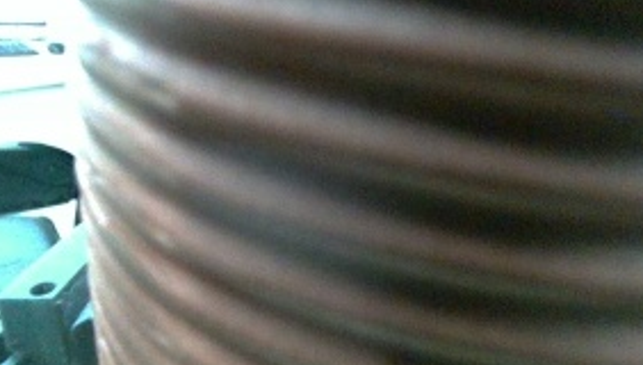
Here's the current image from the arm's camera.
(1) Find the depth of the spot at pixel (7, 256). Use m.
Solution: 1.108 m.
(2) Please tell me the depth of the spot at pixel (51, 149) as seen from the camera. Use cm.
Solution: 88.4 cm.
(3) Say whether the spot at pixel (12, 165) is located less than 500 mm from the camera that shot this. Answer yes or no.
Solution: No.
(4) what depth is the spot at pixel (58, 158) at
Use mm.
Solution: 908 mm.
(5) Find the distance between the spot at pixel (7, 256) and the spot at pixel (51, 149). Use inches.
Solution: 15.3 in.
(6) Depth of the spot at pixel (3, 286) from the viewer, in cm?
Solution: 102.1 cm.
